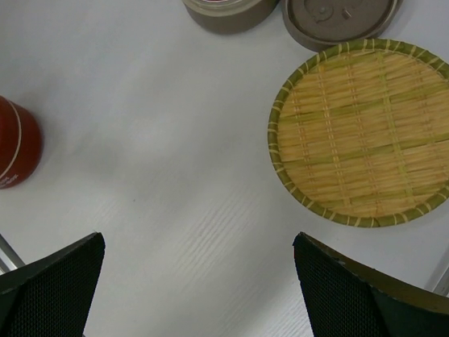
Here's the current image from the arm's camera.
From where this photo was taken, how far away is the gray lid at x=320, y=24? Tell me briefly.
About 32.6 cm from the camera.

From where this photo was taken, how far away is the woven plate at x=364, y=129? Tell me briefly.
About 30.2 cm from the camera.

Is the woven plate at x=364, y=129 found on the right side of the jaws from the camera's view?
Yes

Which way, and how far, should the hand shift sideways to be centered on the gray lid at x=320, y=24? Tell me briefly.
About 12.5 cm right.

